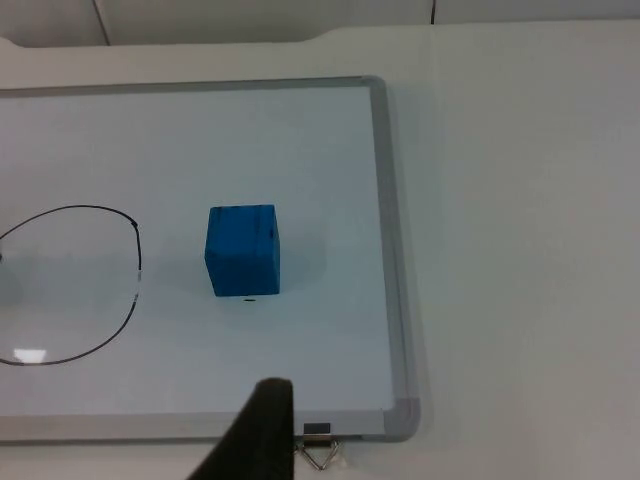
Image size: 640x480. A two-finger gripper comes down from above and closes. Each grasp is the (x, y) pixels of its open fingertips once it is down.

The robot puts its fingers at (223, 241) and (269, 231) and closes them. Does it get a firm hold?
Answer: No

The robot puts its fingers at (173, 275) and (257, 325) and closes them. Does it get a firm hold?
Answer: No

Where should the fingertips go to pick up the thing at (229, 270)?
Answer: [[199, 257], [292, 254]]

